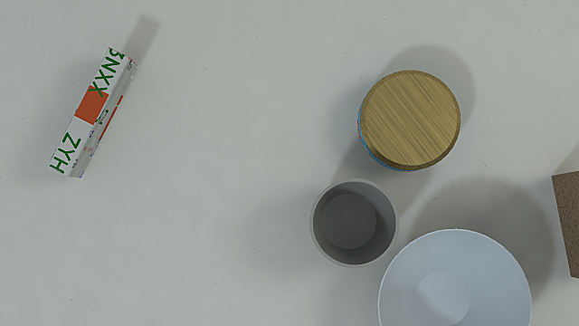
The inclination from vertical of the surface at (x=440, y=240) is 33 deg.
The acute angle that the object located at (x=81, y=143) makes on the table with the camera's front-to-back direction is 25 deg.
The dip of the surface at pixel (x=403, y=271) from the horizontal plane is 52 deg.
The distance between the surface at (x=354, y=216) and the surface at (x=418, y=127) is 96 millimetres.
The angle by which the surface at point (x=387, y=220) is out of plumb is 8 deg.
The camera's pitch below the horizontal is 87 deg.
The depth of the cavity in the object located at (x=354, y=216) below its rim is 60 millimetres.
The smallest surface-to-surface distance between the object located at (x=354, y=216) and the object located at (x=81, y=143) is 191 millimetres.
